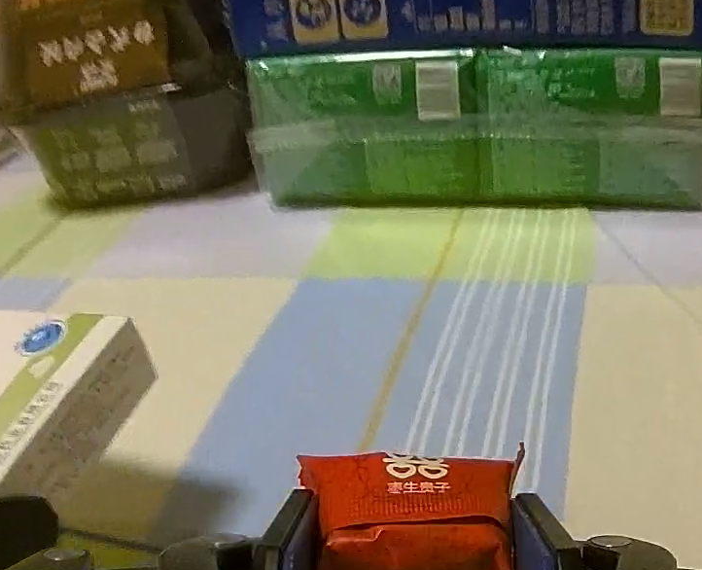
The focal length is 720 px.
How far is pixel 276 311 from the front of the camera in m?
0.36

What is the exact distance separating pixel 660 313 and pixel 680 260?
0.166ft

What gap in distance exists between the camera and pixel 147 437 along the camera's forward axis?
0.29 m

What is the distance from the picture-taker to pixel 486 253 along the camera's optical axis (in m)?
0.38

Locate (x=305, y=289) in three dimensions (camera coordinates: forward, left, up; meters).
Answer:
(0.373, 0.023, -0.002)

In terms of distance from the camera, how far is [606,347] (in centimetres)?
29.8

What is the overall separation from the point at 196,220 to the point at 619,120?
10.38 inches

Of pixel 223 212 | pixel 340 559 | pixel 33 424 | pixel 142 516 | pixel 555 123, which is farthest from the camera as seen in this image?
pixel 223 212

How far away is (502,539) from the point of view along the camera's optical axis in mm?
124

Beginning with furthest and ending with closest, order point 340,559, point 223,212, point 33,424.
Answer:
point 223,212 > point 33,424 > point 340,559

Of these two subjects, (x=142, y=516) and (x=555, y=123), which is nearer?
(x=142, y=516)

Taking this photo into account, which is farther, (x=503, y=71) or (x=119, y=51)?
(x=119, y=51)

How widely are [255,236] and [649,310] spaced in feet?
0.75

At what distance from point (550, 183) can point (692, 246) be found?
8.7cm

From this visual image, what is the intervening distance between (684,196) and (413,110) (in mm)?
160

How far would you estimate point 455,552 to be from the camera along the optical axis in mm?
124

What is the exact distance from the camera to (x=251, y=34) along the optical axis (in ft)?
1.33

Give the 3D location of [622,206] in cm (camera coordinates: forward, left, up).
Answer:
(40.0, -15.6, 4.7)

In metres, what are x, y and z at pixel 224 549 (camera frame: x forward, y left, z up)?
(0.096, 0.018, -0.036)

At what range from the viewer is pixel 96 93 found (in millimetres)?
439

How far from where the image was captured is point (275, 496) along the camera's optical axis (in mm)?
256

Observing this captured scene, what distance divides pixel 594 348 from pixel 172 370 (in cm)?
18.9

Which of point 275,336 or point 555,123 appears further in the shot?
point 555,123
